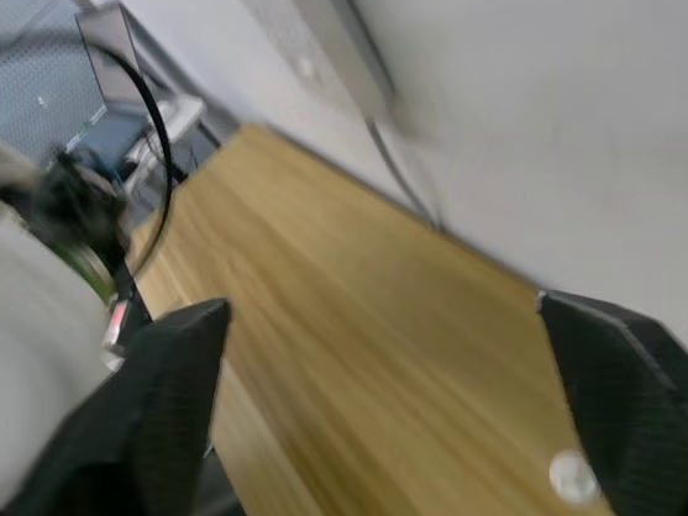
Between the spot at (429, 507) and the spot at (623, 340), the one that comes first in depth is the spot at (623, 340).
Between the spot at (394, 3) and the spot at (555, 53), the one that comes first in depth is the spot at (555, 53).
Between the spot at (251, 157) and the spot at (673, 112), the one that comes first in depth is the spot at (673, 112).
The photo places the spot at (9, 167) at a depth of 216 millimeters.
